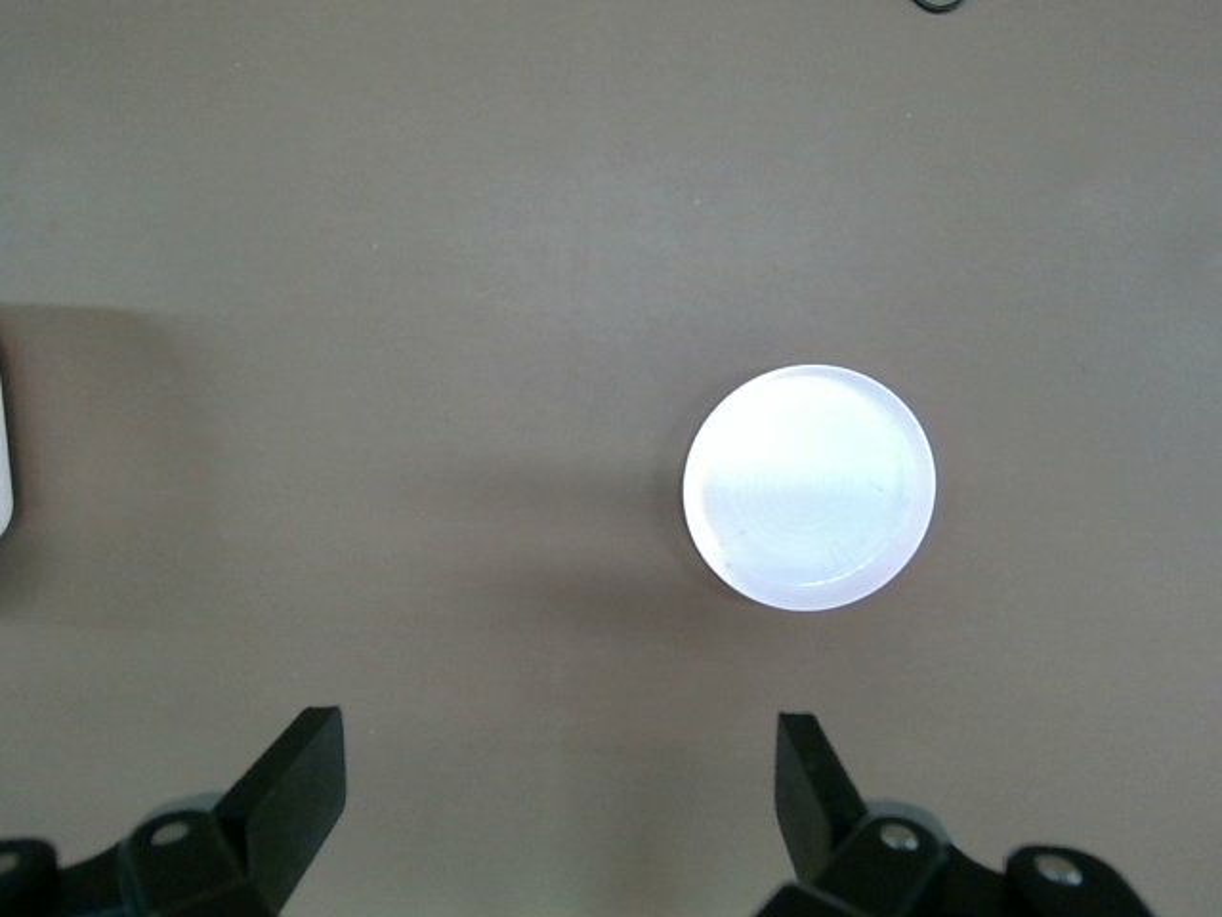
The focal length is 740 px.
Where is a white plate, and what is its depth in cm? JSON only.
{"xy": [808, 476], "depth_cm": 55.8}
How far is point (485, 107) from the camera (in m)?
0.531
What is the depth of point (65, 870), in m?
0.107
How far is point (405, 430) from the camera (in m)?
0.569
